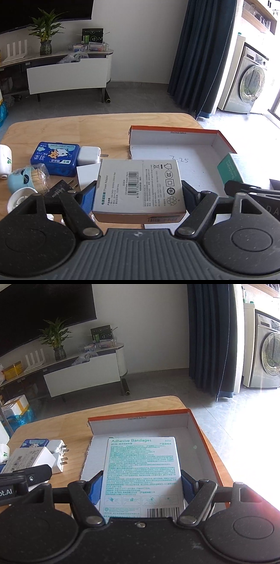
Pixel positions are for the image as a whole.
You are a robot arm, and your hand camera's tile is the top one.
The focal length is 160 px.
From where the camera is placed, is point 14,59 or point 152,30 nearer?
point 14,59

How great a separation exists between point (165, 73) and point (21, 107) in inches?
50.86

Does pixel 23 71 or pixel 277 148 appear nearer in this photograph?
pixel 23 71

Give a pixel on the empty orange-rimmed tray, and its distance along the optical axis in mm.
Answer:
(224,142), 305 mm

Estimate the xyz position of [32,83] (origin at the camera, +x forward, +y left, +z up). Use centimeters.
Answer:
(80.6, 66.1, 36.6)

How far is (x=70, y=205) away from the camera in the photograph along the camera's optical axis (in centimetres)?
7.9

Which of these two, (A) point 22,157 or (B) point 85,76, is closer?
(A) point 22,157

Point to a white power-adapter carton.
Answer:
[139,185]

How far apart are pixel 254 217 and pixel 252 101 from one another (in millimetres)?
1912

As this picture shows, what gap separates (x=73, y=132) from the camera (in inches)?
12.34

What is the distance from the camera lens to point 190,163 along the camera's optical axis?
11.22 inches

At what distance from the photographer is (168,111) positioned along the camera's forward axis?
1.21m

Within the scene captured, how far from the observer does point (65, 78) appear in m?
0.88

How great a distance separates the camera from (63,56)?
2.799 ft

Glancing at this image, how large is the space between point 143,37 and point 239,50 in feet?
2.74

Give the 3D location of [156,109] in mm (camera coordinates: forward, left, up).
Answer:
(1207, -124, 233)

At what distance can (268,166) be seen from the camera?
100.4 centimetres

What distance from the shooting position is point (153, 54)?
1299 mm

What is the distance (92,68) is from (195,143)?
32.76 inches
